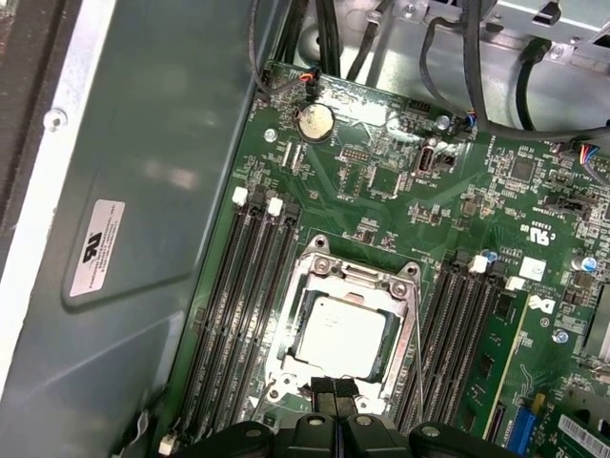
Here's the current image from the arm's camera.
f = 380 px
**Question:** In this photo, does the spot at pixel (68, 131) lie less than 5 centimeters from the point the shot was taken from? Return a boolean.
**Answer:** False

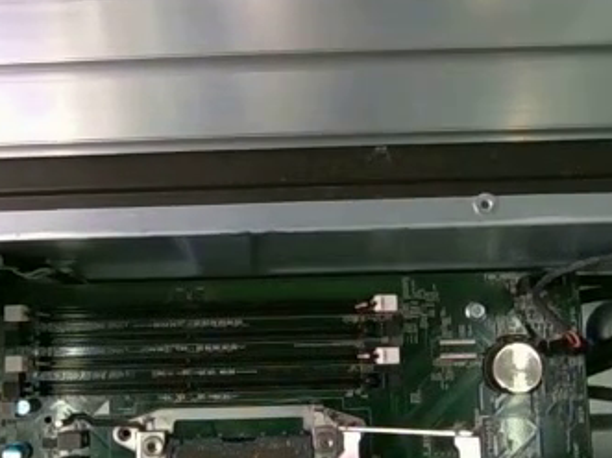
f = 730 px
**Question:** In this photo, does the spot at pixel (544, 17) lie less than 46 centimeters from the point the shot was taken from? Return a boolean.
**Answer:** True

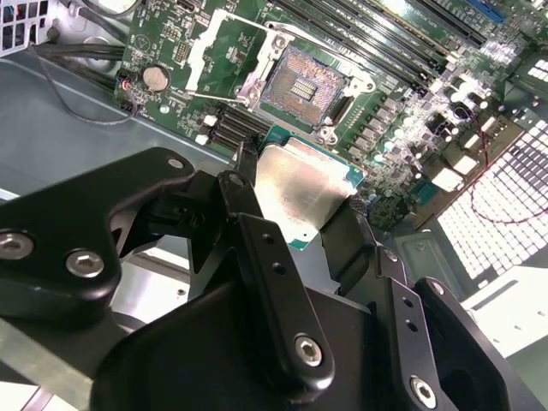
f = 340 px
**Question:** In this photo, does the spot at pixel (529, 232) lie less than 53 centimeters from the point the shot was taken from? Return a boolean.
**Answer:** True

